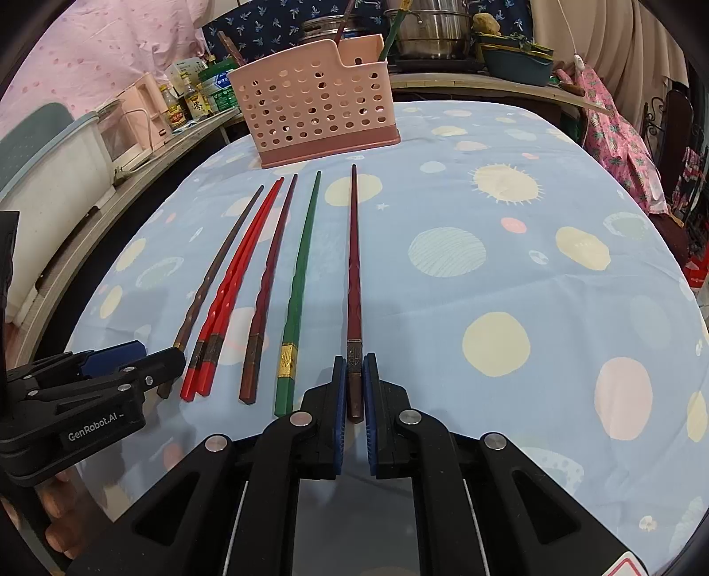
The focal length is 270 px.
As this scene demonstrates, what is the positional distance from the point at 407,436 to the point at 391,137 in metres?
0.318

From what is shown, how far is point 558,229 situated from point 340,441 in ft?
0.643

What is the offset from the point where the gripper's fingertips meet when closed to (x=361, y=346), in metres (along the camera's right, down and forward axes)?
(0.001, -0.013, 0.004)

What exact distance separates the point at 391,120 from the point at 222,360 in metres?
0.299

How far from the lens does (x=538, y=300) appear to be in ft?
0.419

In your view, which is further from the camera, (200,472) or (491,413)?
(491,413)

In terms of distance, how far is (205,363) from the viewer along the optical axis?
142mm

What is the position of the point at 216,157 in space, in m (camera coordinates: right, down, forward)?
(-0.279, -0.279, 0.444)

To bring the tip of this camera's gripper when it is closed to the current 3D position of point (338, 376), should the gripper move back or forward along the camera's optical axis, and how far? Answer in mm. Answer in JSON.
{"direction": "back", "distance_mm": 29}

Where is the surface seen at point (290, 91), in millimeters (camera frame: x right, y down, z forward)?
(-74, -232, 238)

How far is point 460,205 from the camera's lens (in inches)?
7.49

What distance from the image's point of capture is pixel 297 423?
7.1cm

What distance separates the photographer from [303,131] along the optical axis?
279 mm

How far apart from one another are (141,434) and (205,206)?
271 mm

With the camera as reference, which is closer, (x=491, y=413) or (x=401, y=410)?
(x=401, y=410)

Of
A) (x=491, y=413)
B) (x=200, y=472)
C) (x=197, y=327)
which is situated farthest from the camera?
(x=197, y=327)

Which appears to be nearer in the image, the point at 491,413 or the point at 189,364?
the point at 491,413

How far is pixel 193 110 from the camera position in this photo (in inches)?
28.45

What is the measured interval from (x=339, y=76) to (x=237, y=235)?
20.3cm

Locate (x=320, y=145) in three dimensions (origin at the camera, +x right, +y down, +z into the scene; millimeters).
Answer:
(-43, -184, 293)

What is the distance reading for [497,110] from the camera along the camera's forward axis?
35.8 cm

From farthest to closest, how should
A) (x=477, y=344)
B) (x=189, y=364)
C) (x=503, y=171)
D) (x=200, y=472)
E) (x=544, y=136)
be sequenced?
(x=544, y=136) → (x=503, y=171) → (x=189, y=364) → (x=477, y=344) → (x=200, y=472)

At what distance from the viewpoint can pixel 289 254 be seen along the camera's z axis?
0.193 m

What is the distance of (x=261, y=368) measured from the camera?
0.455 feet

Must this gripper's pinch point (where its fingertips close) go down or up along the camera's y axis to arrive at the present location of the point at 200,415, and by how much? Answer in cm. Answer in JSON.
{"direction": "down", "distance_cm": 3.0}

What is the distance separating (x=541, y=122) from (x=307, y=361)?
0.502 m

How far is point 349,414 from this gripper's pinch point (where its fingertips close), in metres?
0.023
